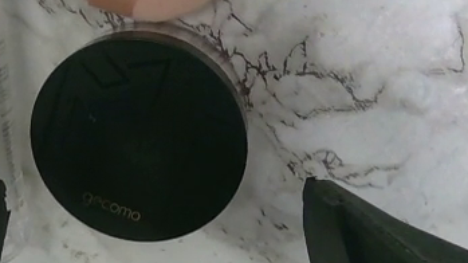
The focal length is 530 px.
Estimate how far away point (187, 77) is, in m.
0.139
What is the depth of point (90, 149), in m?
0.150
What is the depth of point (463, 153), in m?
0.166
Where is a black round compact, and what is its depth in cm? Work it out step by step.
Location: (138, 128)
Opposite edges: (94, 42), (189, 233)
Size in the image = √((189 − 94)² + (233 − 42)²) = 213 px
Actual size ≈ 6.1 cm
Distance = focal length × actual size ÷ size in the image = 530 × 6.1 ÷ 213 = 15.2 cm
